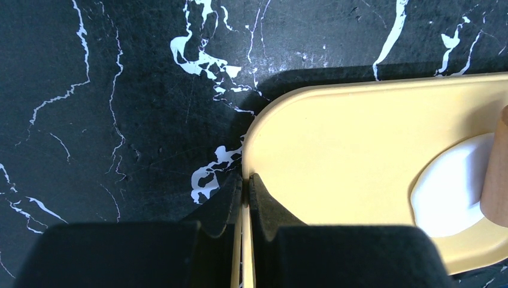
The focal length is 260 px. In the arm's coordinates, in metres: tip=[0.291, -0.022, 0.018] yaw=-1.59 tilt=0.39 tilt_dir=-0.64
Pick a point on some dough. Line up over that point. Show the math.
Dough: at (452, 192)
Going straight down, the gripper lands at: (245, 177)
Gap right in the picture: about 0.155 m
Gap up in the picture: about -0.035 m
Picture right, in the arm's axes = (cos(yaw), sin(yaw)) = (cos(-1.59), sin(-1.59)) = (-0.019, -1.000)
Picture up, in the arm's axes = (-sin(yaw), cos(yaw)) = (1.000, -0.019)
Move = gap right * picture right + gap up * picture up = 0.155 * (-0.019, -1.000) + (-0.035) * (1.000, -0.019) = (-0.038, -0.154) m
New position = tip + move = (0.291, -0.022) + (-0.038, -0.154) = (0.253, -0.176) m
Length of the move = sqrt((-0.038)^2 + (-0.154)^2) = 0.159 m
Lined up before the move (within 0.02 m)? 0.159 >= 0.02, so no
